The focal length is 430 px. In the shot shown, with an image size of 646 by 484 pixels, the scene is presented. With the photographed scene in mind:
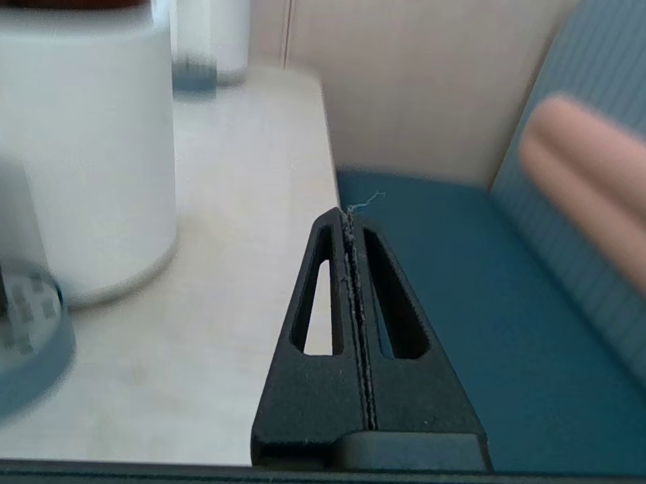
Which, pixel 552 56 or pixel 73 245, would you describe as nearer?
pixel 73 245

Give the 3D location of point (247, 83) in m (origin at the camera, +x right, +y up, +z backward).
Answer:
(-0.178, 0.370, -1.004)

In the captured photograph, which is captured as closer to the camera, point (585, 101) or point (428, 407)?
point (428, 407)

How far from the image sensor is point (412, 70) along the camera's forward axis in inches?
50.84

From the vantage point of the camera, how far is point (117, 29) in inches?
11.14

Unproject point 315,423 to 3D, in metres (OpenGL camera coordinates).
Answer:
(-0.001, -0.029, -0.069)

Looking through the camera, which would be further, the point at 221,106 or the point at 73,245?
the point at 221,106

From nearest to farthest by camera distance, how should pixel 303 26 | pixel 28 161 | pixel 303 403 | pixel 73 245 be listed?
pixel 303 403
pixel 28 161
pixel 73 245
pixel 303 26

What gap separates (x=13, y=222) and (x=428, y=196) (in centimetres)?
111.7

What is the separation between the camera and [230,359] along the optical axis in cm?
35.4

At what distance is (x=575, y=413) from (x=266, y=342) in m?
0.613

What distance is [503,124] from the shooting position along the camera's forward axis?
4.632 ft

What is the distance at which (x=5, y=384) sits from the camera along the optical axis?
271 millimetres

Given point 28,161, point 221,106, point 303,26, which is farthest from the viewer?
point 303,26

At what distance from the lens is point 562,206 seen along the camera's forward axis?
41.26 inches

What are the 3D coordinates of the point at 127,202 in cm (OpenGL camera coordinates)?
(-16.1, 3.2, -34.8)

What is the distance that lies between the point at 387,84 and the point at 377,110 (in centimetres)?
8.4

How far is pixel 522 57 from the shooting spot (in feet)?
4.236

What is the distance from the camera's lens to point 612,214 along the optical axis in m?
0.908

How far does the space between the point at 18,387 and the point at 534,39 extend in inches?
56.97

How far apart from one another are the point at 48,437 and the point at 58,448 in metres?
0.012

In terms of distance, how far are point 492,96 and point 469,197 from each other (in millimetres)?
333

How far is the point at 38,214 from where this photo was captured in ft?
1.023
